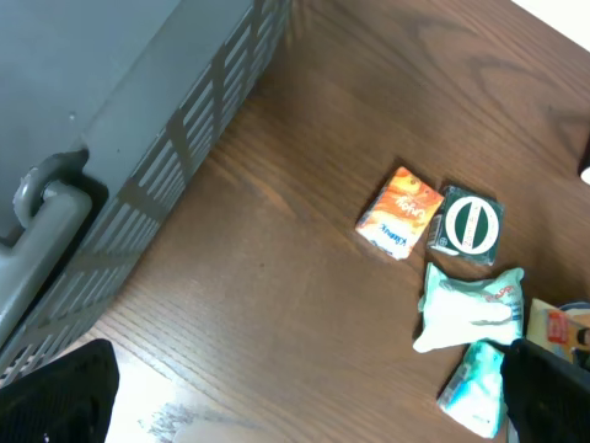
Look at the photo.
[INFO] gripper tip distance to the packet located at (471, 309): 314 millimetres.
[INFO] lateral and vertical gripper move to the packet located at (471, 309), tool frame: Right 151 millimetres, down 161 millimetres.
